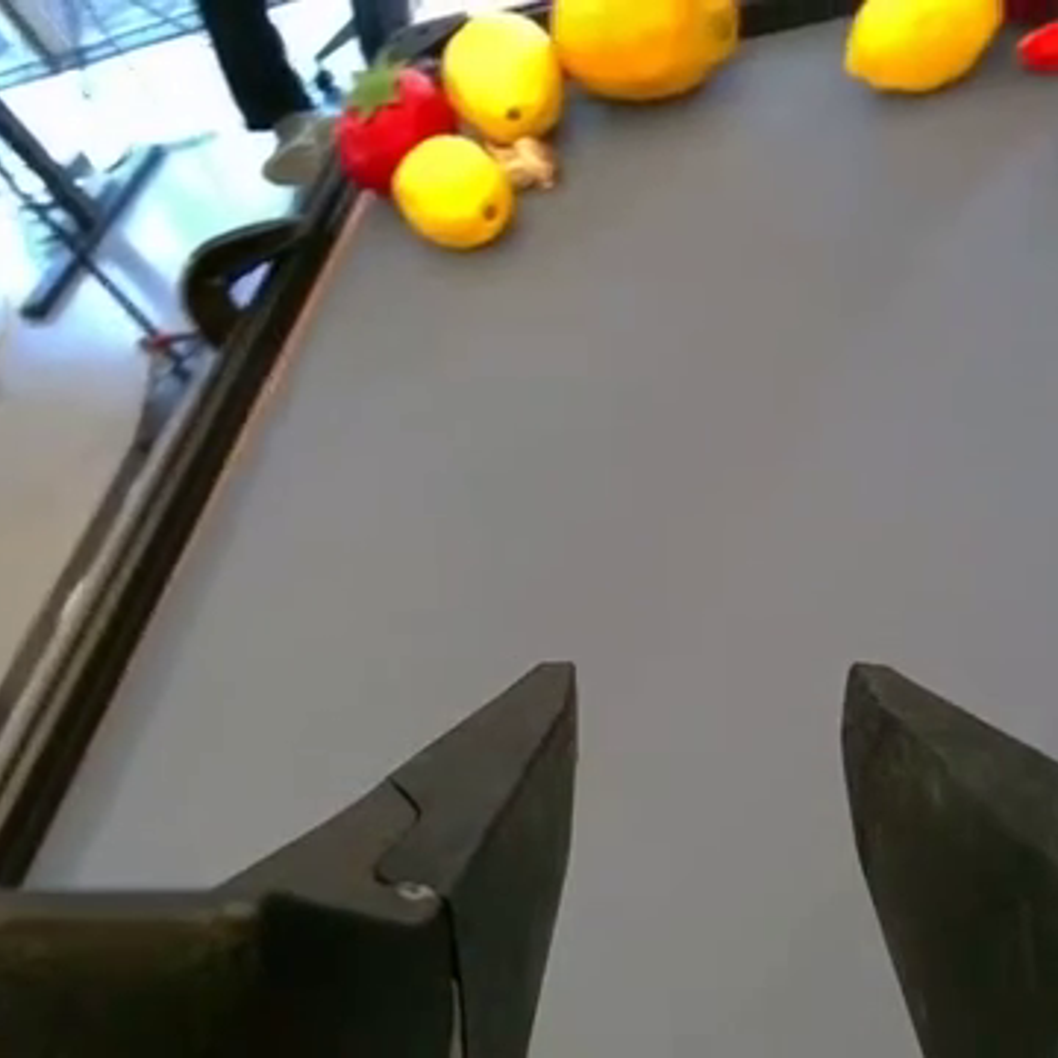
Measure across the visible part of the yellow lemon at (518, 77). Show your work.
Actual size: about 6.6 cm
Edges: (442, 77), (562, 77)
Size in the image = 562 - 442 = 120 px
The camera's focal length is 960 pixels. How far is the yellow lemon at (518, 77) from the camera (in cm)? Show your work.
Depth = focal length * actual size / size in the image = 960 * 6.6 / 120 = 52.8 cm
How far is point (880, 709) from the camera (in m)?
0.09
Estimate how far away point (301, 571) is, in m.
0.39
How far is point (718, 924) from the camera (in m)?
0.26
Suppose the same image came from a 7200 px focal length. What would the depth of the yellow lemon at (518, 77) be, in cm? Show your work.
Depth = focal length * actual size / size in the image = 7200 * 6.6 / 120 = 396.0 cm
